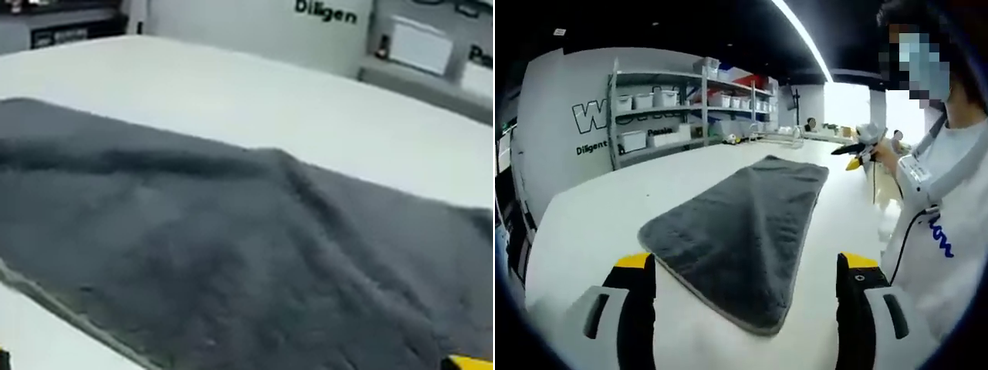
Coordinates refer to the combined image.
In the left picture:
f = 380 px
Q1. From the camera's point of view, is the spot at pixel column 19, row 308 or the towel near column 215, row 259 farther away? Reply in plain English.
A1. That's the towel near column 215, row 259.

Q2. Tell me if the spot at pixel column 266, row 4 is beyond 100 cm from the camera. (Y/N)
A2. Y

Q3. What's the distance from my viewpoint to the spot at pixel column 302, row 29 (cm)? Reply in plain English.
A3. Roughly 265.3 cm from the viewpoint.

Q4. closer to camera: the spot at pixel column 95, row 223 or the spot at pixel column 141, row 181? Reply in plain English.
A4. The spot at pixel column 95, row 223 is in front.

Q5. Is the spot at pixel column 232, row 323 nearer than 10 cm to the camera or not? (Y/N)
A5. N

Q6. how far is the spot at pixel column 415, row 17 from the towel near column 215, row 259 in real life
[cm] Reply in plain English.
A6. They're about 264.3 cm apart.

